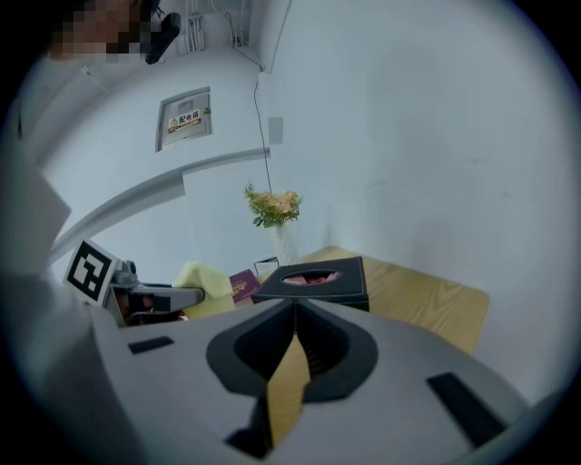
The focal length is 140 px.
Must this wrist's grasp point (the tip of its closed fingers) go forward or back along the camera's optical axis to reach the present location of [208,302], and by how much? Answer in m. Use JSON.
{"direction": "forward", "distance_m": 0.073}

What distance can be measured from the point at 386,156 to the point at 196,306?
1.641ft

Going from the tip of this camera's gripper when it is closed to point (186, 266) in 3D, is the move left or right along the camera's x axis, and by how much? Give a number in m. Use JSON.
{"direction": "left", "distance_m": 0.160}

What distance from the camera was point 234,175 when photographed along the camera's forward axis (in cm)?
90.5

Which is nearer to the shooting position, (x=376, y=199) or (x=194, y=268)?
(x=194, y=268)

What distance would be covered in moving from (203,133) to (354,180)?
1138 mm

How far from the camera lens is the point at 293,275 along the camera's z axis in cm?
28.5

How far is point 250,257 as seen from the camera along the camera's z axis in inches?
38.89

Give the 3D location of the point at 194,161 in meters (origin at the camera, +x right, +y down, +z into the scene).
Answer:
(-0.691, -0.486, 0.766)

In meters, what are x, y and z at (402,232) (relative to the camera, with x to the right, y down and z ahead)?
(0.277, 0.005, 0.297)

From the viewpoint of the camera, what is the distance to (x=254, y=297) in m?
0.238

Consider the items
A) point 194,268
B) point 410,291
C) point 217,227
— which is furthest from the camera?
point 217,227

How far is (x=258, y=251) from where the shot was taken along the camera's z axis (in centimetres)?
100.2

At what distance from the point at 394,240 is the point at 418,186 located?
15.5 centimetres

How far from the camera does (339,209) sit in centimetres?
53.3

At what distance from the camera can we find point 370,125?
285mm

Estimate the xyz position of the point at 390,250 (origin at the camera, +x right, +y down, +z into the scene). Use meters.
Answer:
(0.277, 0.055, 0.344)

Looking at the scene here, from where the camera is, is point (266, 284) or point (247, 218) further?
point (247, 218)

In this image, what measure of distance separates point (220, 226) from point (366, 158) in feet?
3.086

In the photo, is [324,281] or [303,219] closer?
[324,281]

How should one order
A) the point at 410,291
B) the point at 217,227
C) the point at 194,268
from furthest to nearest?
the point at 217,227, the point at 410,291, the point at 194,268

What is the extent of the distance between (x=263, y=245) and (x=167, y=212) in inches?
32.24

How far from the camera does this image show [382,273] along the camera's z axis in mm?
322

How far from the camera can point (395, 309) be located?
0.204 m

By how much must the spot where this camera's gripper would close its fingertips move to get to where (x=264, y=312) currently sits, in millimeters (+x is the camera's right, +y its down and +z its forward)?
(-11, -2, -30)

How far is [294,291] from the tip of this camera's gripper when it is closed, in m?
0.123

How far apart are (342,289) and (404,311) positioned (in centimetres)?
14.4
